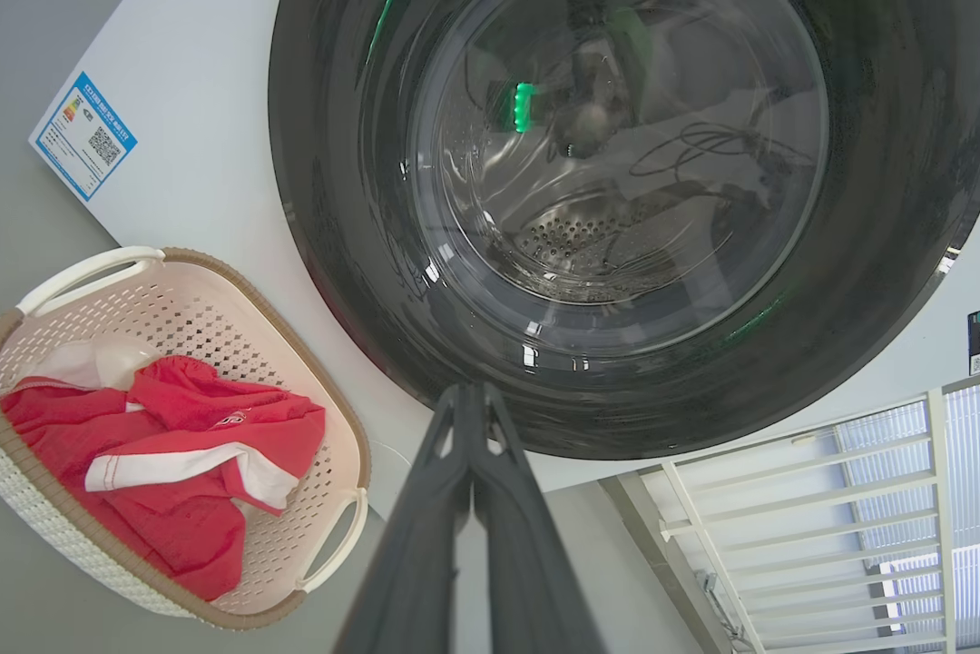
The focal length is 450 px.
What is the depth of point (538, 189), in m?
0.352
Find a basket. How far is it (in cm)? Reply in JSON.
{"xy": [179, 302], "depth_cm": 40.0}
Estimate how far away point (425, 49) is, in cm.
28.2
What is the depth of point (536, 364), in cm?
38.1
